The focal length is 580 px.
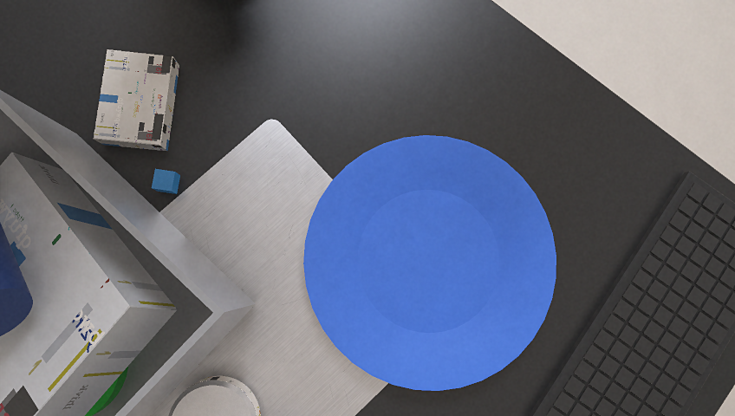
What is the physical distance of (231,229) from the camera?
1.994 feet

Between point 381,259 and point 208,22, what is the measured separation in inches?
12.57

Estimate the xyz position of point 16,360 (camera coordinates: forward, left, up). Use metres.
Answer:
(0.468, 0.282, -0.123)

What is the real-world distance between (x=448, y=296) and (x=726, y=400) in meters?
1.160

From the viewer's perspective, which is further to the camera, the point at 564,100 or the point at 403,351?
the point at 564,100

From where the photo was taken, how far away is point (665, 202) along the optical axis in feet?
2.091

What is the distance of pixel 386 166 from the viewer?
611 millimetres

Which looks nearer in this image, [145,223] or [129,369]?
[145,223]

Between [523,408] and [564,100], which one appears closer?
[523,408]

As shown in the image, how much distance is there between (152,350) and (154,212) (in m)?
0.139

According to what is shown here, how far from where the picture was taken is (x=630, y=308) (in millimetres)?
603

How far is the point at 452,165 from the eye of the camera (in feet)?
2.021

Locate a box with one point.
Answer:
[136,100]

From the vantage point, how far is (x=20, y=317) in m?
0.451

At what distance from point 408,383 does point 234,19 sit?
42.8 cm

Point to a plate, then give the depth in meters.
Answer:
(430, 263), 0.611 meters

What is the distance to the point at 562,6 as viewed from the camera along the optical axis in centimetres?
149.5

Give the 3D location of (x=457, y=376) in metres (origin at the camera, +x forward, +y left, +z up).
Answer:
(0.583, -0.090, -0.169)

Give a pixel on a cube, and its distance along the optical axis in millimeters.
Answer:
(165,181), 590 millimeters

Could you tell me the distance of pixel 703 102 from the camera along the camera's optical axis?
1482 mm
